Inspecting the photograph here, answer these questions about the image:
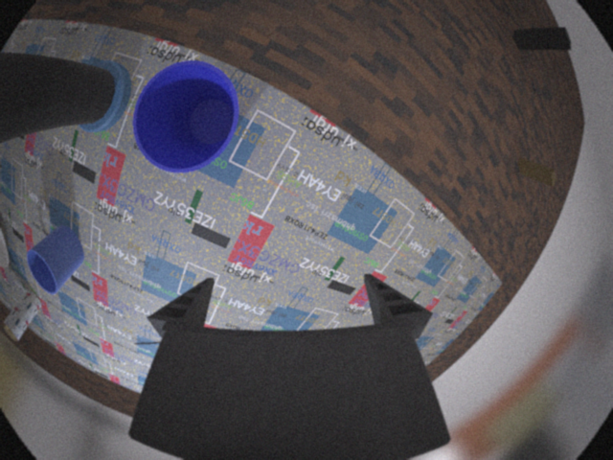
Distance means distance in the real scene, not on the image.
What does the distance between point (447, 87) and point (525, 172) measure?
118.2 centimetres

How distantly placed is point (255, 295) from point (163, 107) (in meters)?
0.272

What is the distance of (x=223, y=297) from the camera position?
12.07 inches

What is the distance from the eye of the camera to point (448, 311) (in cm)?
47.8

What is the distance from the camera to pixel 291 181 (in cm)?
25.5

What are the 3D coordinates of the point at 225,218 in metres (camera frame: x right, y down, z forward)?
(-0.099, -0.013, 0.257)

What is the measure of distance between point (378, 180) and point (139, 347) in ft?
1.811

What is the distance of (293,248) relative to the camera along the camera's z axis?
294 mm

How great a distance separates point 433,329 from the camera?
497 millimetres

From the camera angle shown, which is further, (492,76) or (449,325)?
(492,76)

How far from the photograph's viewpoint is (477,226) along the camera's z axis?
4.409 feet

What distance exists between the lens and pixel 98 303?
0.864ft

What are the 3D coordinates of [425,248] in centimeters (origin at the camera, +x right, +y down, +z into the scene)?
(21.1, 3.3, 34.9)

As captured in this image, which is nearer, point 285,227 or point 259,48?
point 285,227

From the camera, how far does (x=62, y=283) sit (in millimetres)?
169

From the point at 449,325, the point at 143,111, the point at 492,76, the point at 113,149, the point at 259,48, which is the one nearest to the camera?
the point at 143,111

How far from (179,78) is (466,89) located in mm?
1481
